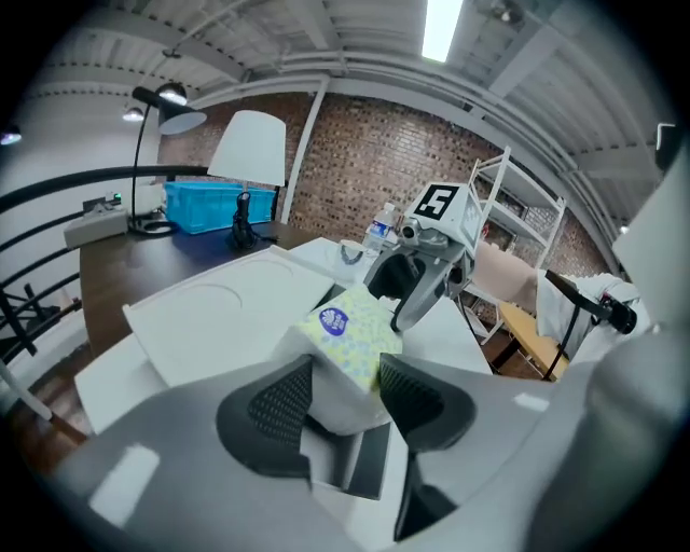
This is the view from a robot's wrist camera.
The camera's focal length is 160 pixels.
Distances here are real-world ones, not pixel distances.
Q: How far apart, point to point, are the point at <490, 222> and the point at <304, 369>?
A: 105.1 inches
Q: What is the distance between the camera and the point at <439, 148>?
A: 62.1 inches
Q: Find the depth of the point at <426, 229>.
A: 7.4 inches
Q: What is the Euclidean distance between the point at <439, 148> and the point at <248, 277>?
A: 98.7 inches
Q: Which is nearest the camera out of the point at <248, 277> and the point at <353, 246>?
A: the point at <248, 277>
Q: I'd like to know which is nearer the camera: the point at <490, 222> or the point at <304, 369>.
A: the point at <304, 369>
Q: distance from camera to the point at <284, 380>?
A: 3.0 inches
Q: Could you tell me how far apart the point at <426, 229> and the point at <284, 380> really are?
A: 8.2 inches
